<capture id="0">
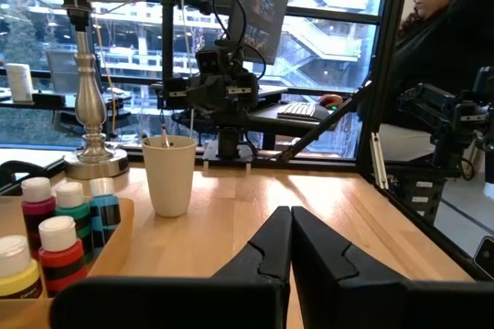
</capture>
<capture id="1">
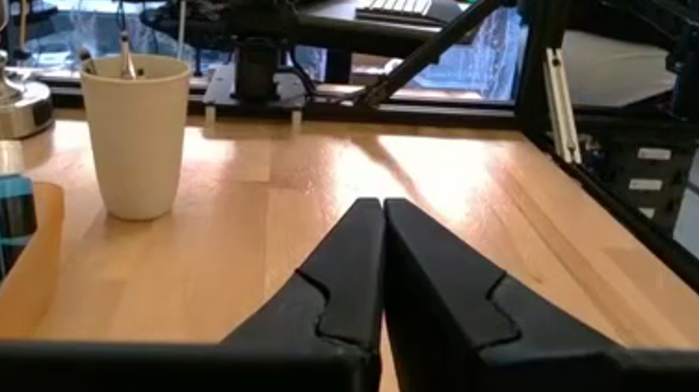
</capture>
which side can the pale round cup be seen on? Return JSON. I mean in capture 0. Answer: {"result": "left"}
